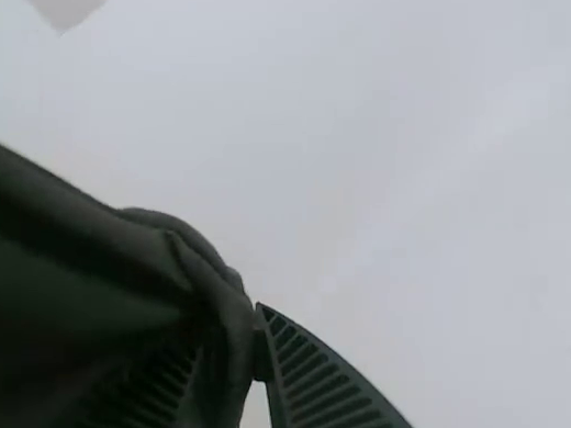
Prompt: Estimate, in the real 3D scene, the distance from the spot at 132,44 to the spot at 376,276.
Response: 31.1 cm

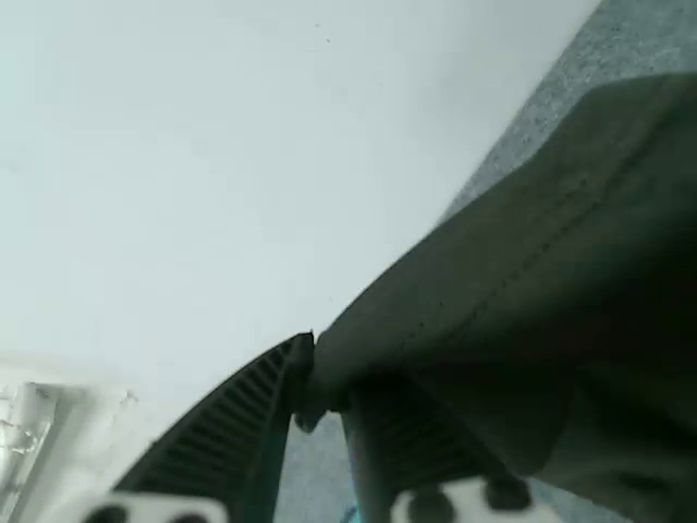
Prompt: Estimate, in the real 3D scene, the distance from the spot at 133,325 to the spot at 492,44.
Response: 44.6 cm

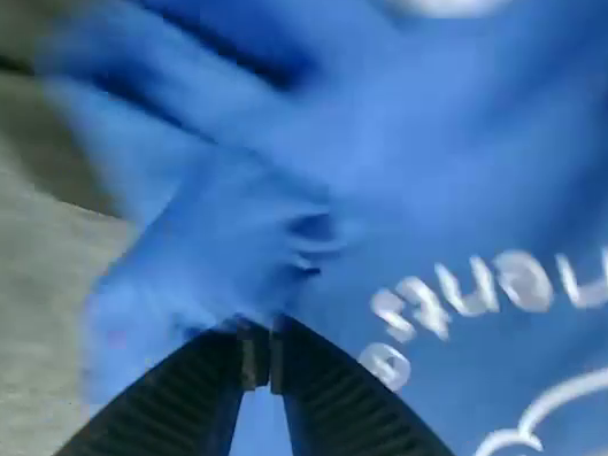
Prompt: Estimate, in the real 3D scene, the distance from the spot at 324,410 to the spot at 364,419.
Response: 0.8 cm

